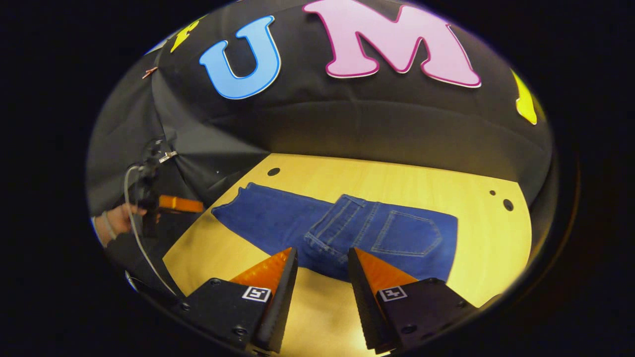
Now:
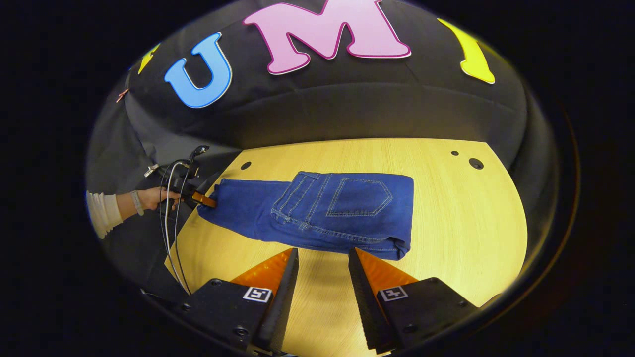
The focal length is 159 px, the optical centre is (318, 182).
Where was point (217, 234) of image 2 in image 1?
[233, 244]
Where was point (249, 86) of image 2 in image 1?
[299, 85]
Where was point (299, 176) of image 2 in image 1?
[342, 200]
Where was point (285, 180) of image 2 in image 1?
[321, 199]
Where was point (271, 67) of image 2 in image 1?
[330, 68]
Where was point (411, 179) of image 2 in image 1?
[456, 219]
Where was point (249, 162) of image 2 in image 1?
[278, 169]
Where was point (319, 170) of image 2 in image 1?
[361, 194]
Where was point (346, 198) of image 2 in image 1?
[395, 234]
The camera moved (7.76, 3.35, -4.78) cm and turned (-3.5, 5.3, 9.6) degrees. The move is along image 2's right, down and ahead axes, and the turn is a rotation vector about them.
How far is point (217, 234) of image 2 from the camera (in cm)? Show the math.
In image 1: (233, 244)
Lens distortion: too large to triangulate
Estimated depth ≈ 40.3 cm
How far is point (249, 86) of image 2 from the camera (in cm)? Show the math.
In image 1: (299, 85)
Lens distortion: too large to triangulate
Estimated depth ≈ 36.7 cm
